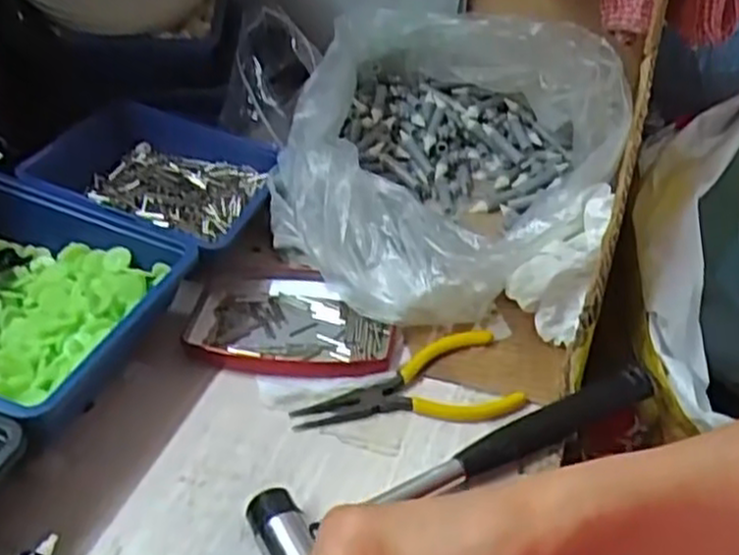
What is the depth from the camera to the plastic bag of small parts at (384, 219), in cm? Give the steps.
Edges: (271, 172), (615, 172)
Real size across the view: about 24.4 cm
Size in the image = 615 - 271 = 344 px
Focal length: about 770 px
Distance = focal length * real size / size in the image = 770 * 24.4 / 344 = 54.6 cm
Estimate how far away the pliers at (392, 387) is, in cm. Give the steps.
Edges: (289, 415), (527, 399)
Real size across the view: about 13.7 cm
Size in the image = sqrt((527 - 289)^2 + (415 - 399)^2) = 239 px
Distance = focal length * real size / size in the image = 770 * 13.7 / 239 = 44.1 cm
